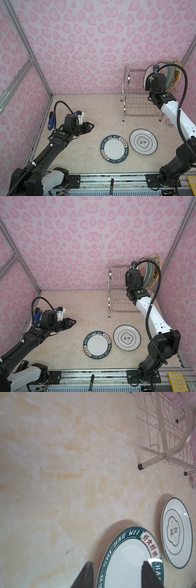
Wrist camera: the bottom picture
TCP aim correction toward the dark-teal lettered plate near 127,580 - 2.5 centimetres right and 20.4 centimetres down
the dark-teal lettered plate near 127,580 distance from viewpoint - 29.4 centimetres
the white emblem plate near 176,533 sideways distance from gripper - 20.5 centimetres right
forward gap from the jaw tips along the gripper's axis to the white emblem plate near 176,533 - 28.5 centimetres
